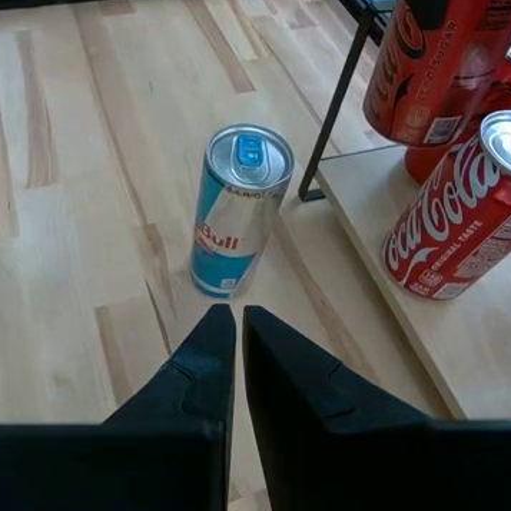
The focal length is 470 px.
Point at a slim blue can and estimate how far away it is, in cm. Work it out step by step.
Pixel: (235, 211)
Edges: (198, 199), (272, 223)
Span in pixels = sqrt((272 - 198)^2 + (223 - 199)^2) = 78 px
Real span ≈ 4.8 cm
Distance from the camera = focal length * real span / span in pixels = 470 * 4.8 / 78 = 28.9 cm
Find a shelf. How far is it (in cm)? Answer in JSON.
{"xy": [421, 325], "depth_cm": 31.8}
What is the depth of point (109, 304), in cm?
35.5
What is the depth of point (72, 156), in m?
0.43
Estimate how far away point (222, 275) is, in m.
0.33
